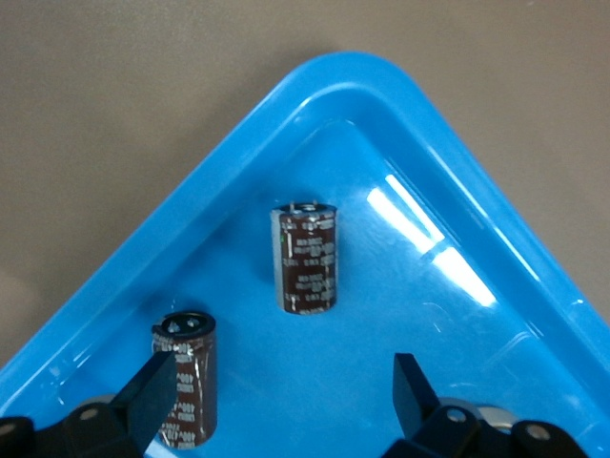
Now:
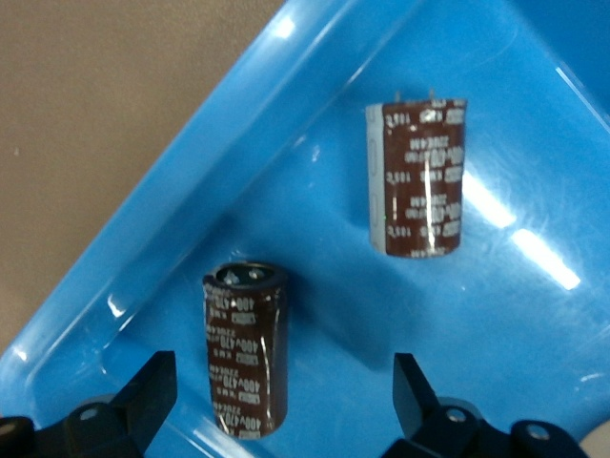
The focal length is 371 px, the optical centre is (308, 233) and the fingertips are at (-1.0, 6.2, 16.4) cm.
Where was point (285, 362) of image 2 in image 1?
[215, 387]
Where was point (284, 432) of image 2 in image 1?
[214, 442]
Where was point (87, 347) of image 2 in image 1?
[48, 385]
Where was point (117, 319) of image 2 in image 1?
[75, 360]
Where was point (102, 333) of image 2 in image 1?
[61, 373]
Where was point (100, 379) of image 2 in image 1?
[58, 408]
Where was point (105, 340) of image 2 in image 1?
[63, 377]
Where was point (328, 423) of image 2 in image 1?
[249, 433]
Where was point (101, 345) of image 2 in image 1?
[59, 382]
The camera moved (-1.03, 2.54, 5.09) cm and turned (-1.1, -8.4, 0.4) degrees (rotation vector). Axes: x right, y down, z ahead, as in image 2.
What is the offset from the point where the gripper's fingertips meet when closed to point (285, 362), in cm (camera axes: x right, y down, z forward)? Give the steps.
Same point in image 1: (215, 387)
Lens distortion: small, but there's too little parallax to triangulate reliably
Estimated depth ≈ 13.7 cm
Right of the camera = (x - centre x) * depth / focal length = (285 - 308) * 13.7 / 371 = -0.8 cm
Down from the camera = (y - centre y) * depth / focal length = (362 - 233) * 13.7 / 371 = 4.8 cm
From the fingertips = (right, down, depth) - fingertips = (-0.8, 4.8, 13.7) - (-1.0, 6.2, 16.4) = (0.2, -1.4, -2.7) cm
Between the fingers? maybe
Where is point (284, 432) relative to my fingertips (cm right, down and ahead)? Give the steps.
Same point in image 1: (214, 442)
Lens distortion: small, but there's too little parallax to triangulate reliably
Estimated depth ≈ 16.9 cm
Right of the camera = (x - centre x) * depth / focal length = (284 - 308) * 16.9 / 371 = -1.1 cm
Down from the camera = (y - centre y) * depth / focal length = (432 - 233) * 16.9 / 371 = 9.1 cm
From the fingertips = (right, down, depth) - fingertips = (-1.1, 9.1, 16.9) - (-1.0, 6.2, 16.4) = (-0.1, 2.9, 0.5) cm
Between the fingers? no
